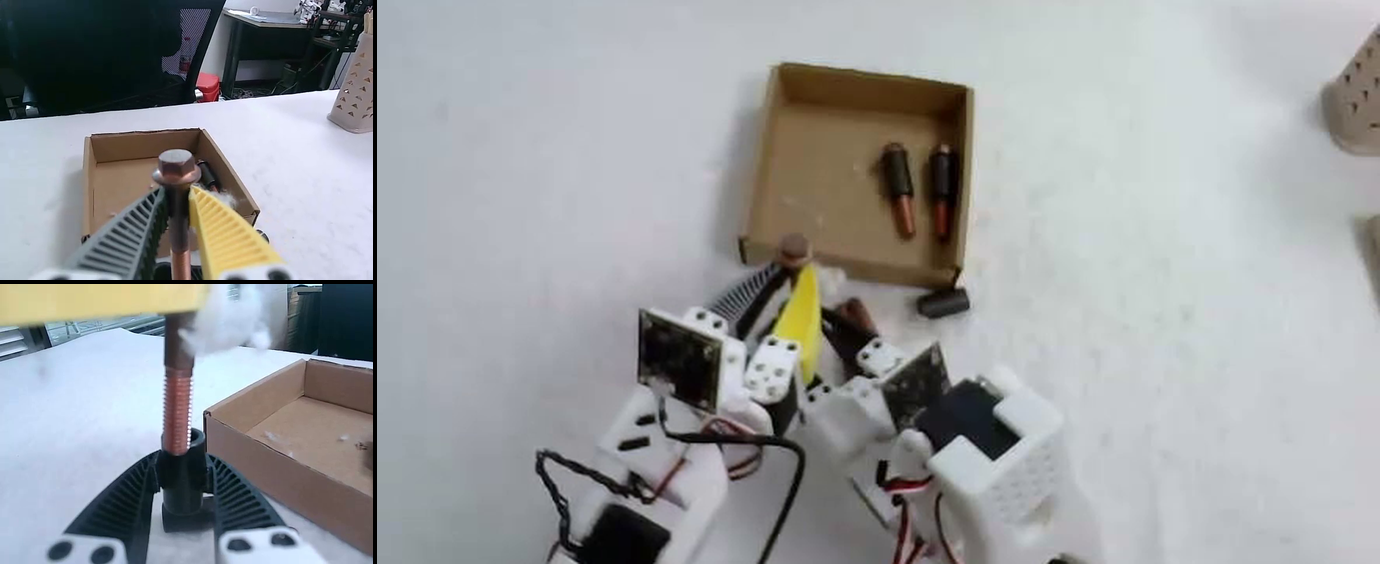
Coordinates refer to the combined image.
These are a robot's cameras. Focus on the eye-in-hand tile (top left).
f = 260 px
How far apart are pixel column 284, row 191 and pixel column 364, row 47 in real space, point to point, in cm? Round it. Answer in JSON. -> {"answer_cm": 31}
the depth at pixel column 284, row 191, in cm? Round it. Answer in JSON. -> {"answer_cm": 33}
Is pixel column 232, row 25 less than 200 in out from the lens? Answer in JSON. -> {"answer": true}
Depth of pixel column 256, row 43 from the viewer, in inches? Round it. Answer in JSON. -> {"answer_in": 80}
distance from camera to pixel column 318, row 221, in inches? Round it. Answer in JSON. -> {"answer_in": 11}
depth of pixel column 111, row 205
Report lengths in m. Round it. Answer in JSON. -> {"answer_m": 0.29}
